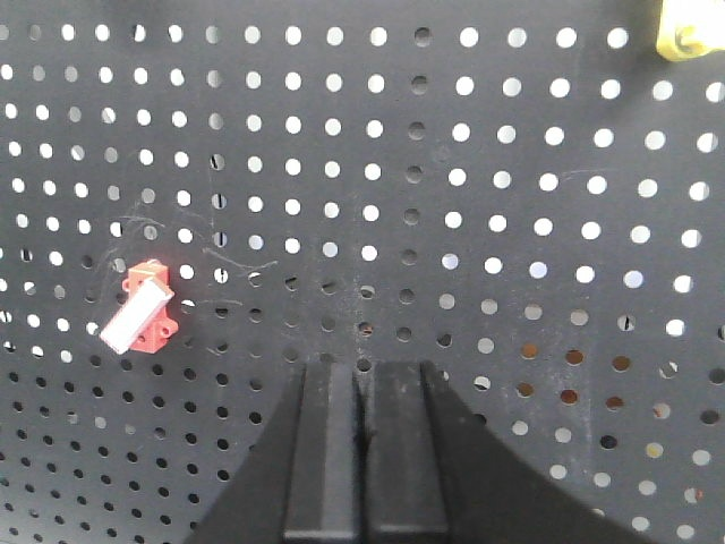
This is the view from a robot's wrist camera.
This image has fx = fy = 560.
### depth of the white slanted lever @ 141,309
[m] Tell me briefly.
0.234 meters or so.

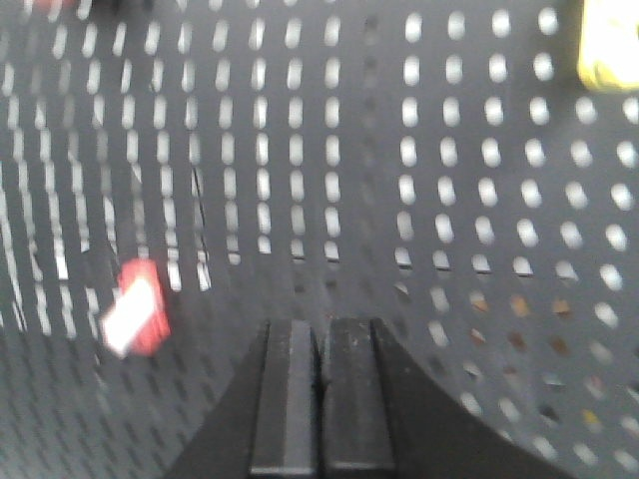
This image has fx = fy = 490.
### depth of point 600,438
[m] Tell me briefly.
0.208 meters or so.

